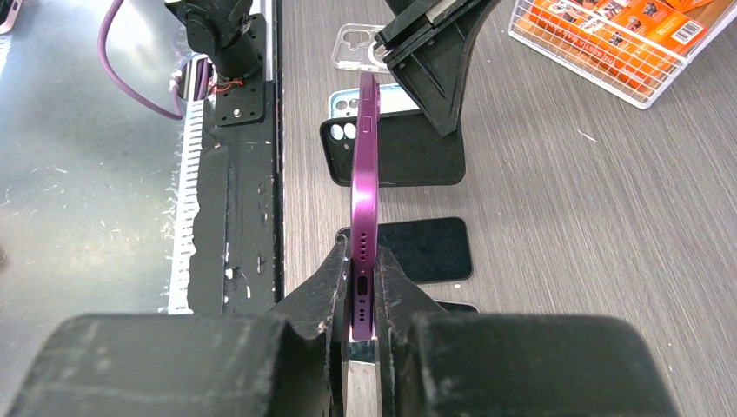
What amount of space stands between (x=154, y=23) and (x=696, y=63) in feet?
2.59

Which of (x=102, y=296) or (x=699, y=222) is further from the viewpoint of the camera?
(x=102, y=296)

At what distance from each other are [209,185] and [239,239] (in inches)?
3.49

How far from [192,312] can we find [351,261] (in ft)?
1.25

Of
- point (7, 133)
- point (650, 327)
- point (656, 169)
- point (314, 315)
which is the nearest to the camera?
point (314, 315)

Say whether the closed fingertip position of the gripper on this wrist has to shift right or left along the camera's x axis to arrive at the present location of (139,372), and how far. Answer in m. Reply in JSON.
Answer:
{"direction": "left", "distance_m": 0.016}

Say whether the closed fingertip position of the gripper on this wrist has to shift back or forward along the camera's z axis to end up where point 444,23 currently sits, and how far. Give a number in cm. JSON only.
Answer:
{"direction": "forward", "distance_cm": 12.3}

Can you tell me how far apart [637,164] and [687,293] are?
0.479 ft

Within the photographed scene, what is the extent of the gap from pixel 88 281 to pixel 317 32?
0.46 meters

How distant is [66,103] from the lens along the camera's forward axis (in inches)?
22.50

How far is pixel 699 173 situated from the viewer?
41.2cm

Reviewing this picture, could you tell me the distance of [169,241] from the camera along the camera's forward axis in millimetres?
462

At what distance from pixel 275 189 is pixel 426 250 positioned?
0.20 m

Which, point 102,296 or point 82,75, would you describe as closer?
point 102,296

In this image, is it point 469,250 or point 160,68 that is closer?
point 469,250

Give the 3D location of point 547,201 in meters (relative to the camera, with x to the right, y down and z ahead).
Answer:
(0.200, -0.009, 0.422)

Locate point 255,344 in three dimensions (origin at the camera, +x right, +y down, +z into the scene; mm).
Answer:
(-12, 14, 39)

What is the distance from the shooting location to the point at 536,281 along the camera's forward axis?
39.3 centimetres

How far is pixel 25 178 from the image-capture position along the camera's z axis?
527mm

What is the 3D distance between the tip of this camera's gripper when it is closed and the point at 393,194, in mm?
304

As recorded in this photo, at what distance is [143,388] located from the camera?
0.03 metres

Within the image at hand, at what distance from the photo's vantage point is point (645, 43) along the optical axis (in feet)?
1.32

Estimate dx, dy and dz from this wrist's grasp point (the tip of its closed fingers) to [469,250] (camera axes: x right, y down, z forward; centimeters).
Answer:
(11.1, 2.8, 26.1)

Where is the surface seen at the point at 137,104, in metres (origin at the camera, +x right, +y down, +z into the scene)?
(-0.345, -0.156, 0.552)

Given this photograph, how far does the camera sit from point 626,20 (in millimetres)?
455

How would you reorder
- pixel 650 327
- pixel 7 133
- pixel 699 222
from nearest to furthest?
pixel 650 327, pixel 699 222, pixel 7 133

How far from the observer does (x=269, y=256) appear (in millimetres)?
441
